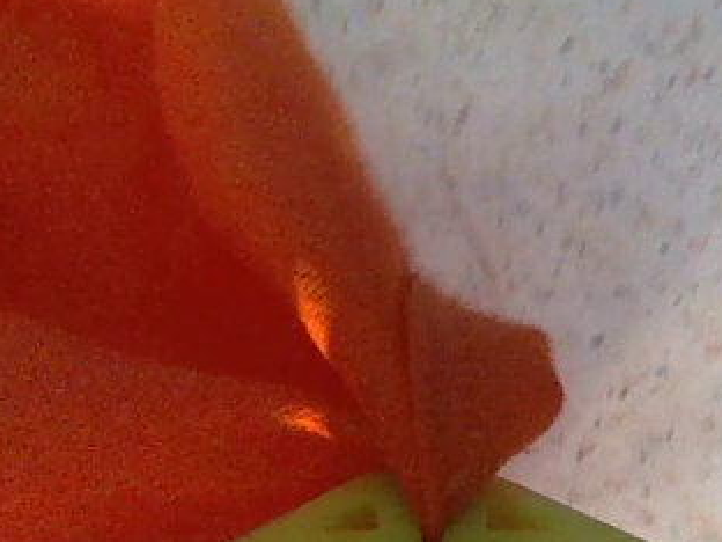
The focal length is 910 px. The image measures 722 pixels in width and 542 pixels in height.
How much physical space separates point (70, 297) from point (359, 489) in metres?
0.129

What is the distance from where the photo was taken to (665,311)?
21.2cm

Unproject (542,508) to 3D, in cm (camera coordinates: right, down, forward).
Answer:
(1.6, 2.1, 8.3)

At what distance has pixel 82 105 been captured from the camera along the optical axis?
7.90 inches

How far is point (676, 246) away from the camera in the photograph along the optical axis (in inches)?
8.32

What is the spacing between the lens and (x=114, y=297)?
201 mm

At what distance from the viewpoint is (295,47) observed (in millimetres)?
202

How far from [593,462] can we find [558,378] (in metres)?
0.021

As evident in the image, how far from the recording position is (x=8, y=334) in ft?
0.652

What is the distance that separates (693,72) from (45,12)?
0.492ft

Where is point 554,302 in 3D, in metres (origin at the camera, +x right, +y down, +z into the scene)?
(0.045, 0.007, 0.210)

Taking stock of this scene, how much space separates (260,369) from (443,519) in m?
0.123

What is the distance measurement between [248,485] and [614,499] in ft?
0.278

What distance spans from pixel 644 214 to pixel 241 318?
96 millimetres

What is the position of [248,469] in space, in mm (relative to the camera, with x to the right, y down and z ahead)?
(-24, 42, 200)

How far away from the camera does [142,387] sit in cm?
19.9

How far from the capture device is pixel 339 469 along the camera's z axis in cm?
19.9

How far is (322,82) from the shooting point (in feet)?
0.669
